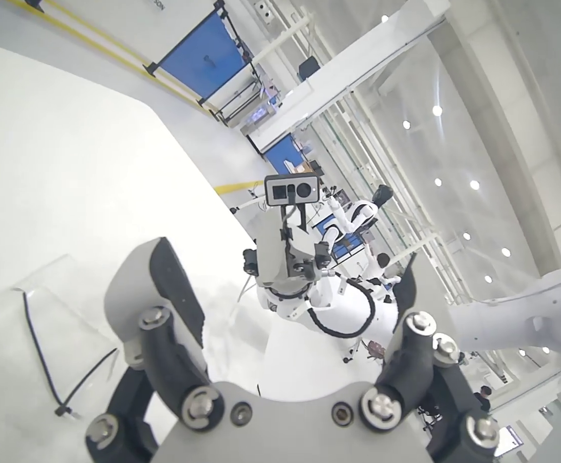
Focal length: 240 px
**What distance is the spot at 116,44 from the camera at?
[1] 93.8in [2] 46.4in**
1

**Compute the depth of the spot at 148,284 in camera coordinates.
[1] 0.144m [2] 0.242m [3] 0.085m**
3

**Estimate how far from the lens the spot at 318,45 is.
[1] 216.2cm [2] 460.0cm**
2

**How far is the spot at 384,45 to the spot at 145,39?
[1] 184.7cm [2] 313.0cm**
2

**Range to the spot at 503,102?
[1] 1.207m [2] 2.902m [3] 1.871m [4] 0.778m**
2

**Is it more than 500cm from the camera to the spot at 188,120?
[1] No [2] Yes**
1

